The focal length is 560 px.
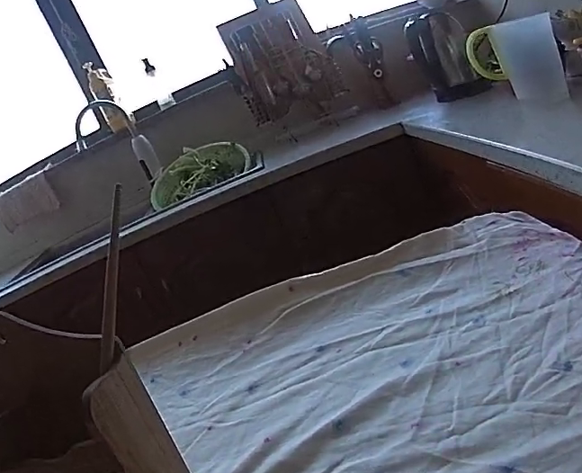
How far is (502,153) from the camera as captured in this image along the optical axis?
75.4 cm

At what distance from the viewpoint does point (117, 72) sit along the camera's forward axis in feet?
6.255

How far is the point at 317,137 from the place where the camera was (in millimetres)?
1492

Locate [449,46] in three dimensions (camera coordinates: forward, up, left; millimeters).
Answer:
(1300, 487, -404)

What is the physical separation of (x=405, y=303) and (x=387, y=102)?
1.224 m

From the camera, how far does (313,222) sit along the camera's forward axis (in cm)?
134.2

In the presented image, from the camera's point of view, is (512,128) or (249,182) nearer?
(512,128)

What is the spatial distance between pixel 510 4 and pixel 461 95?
0.491m

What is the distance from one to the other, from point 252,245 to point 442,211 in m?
0.461

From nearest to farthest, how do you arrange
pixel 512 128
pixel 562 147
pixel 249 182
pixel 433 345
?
1. pixel 433 345
2. pixel 562 147
3. pixel 512 128
4. pixel 249 182

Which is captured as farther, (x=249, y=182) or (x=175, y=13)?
(x=175, y=13)

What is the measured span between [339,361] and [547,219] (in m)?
0.397

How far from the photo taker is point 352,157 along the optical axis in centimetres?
130.8

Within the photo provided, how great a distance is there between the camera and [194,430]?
44.8 cm

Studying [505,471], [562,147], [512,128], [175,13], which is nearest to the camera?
[505,471]

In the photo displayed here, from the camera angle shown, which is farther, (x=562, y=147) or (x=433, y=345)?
(x=562, y=147)

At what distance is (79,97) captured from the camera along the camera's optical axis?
6.386 ft

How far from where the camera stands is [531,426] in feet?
1.009

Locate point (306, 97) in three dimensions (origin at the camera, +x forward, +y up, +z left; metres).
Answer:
(1.637, 0.419, -0.055)

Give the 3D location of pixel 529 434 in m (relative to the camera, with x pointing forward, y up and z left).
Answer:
(0.302, -0.111, -0.150)

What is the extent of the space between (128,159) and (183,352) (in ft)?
4.402

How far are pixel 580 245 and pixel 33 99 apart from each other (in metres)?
1.980

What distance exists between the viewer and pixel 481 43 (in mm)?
1009
